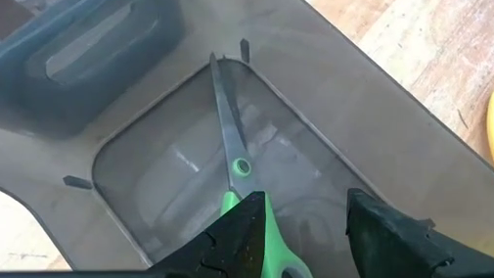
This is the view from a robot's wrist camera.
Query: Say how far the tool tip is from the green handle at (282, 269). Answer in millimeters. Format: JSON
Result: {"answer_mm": 60}
